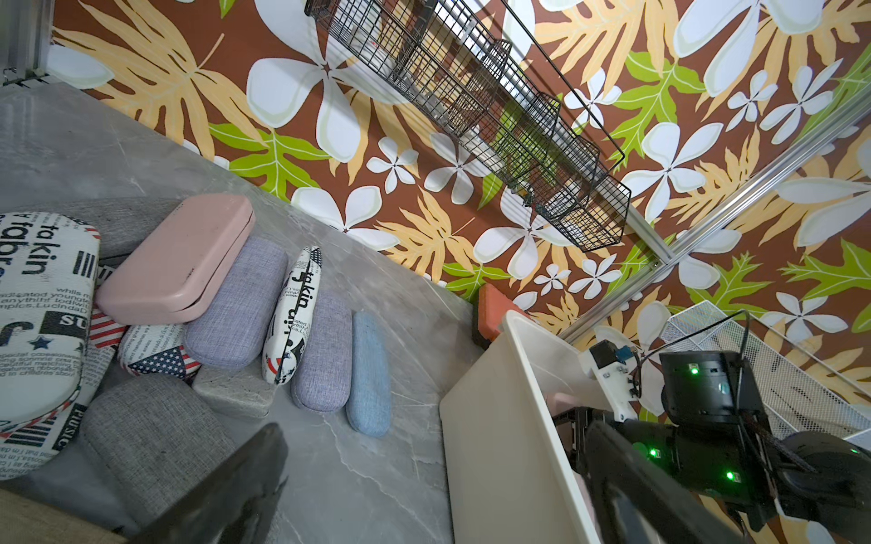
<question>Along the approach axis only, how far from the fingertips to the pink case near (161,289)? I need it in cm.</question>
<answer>14.4 centimeters</answer>
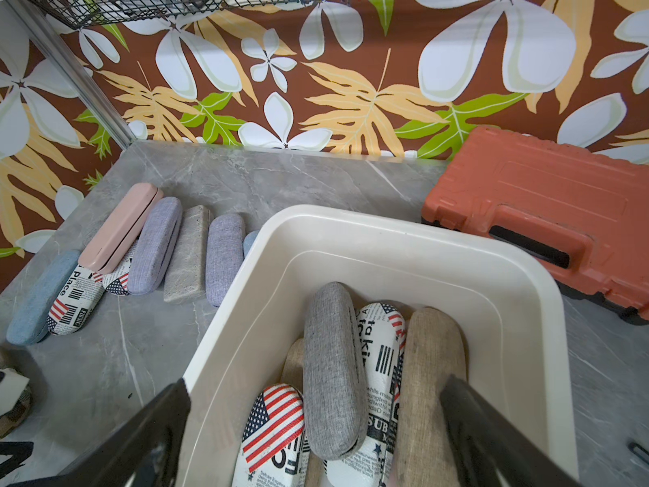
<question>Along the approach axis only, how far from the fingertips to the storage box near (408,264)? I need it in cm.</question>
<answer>15.4 centimeters</answer>
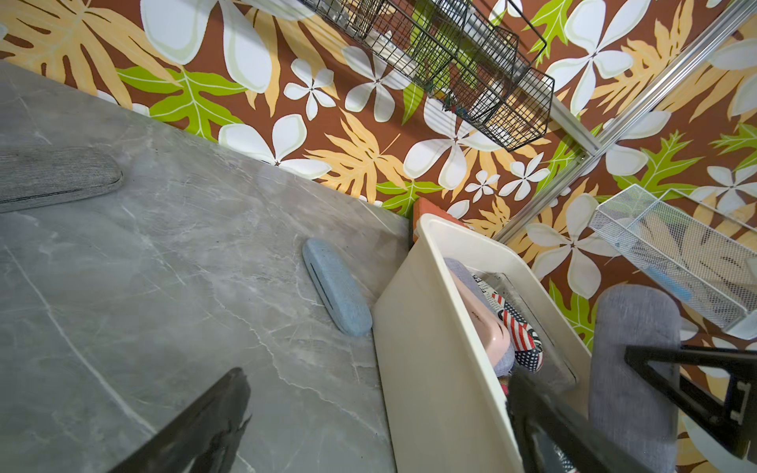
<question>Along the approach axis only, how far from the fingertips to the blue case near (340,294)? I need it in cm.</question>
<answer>23.0 centimeters</answer>
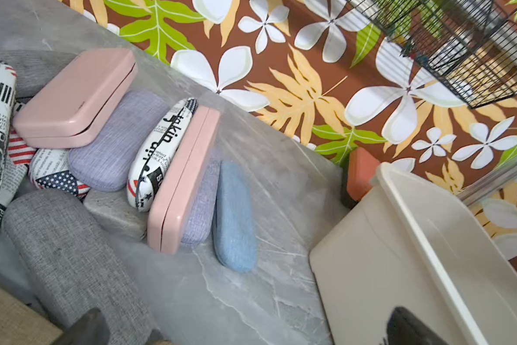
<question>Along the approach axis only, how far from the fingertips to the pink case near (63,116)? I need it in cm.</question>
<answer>19.5 centimeters</answer>
